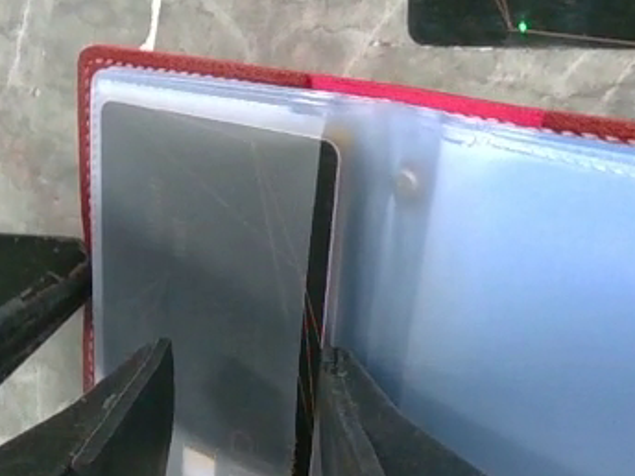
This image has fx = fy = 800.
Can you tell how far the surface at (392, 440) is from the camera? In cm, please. 9.6 cm
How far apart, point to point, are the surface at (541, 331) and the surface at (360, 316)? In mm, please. 32 mm
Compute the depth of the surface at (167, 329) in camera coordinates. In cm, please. 16.2 cm
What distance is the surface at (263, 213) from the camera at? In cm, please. 14.3 cm
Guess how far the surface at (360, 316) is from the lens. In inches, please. 5.6 in
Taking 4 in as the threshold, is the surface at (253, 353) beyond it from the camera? Yes
